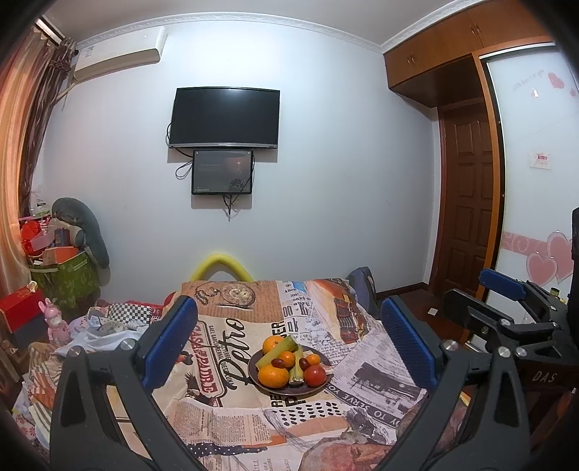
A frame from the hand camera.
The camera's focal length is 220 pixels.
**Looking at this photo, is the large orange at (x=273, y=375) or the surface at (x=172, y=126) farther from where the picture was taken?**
surface at (x=172, y=126)

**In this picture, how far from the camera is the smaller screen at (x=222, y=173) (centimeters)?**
132.6

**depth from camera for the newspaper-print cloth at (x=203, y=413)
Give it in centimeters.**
28.8

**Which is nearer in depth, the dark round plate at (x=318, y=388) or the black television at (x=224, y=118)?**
dark round plate

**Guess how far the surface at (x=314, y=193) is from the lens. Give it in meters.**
1.608

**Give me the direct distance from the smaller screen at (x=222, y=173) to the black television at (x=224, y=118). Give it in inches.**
14.8

